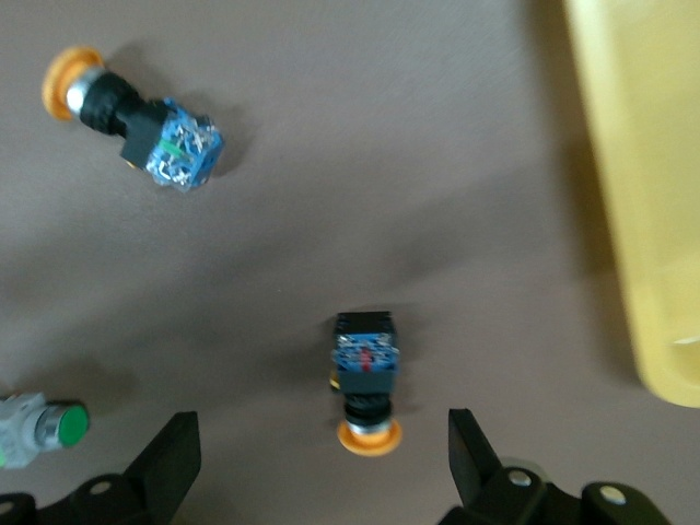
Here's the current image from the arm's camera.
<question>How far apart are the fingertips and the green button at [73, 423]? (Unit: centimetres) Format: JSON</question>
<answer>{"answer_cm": 21.9}</answer>
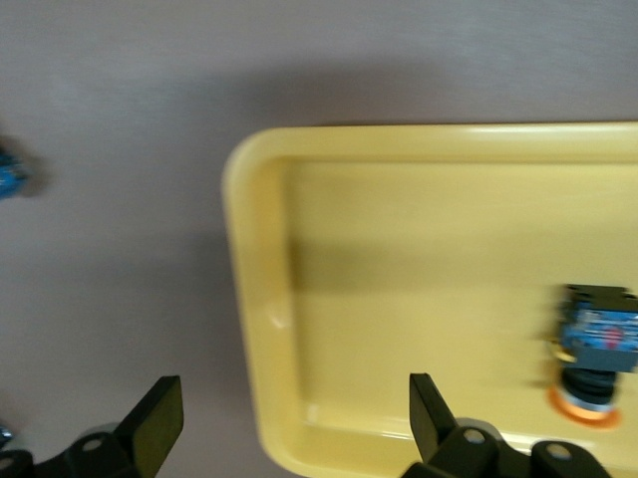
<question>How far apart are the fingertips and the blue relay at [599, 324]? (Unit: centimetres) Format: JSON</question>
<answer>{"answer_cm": 16.5}</answer>
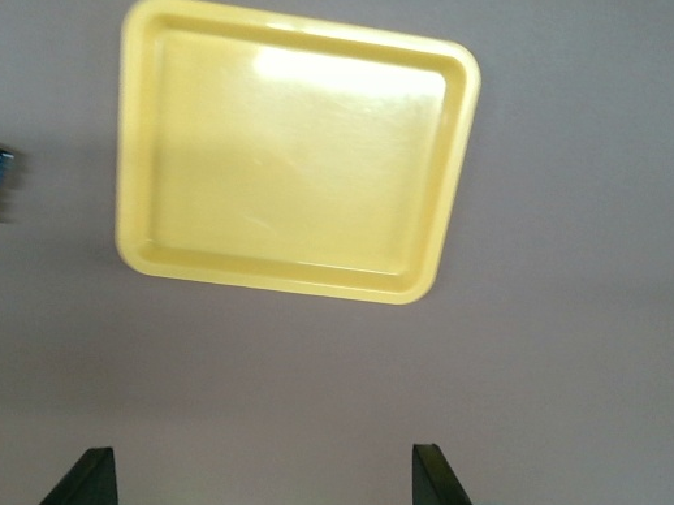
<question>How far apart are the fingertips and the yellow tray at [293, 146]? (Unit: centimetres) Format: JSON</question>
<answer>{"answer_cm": 39.7}</answer>
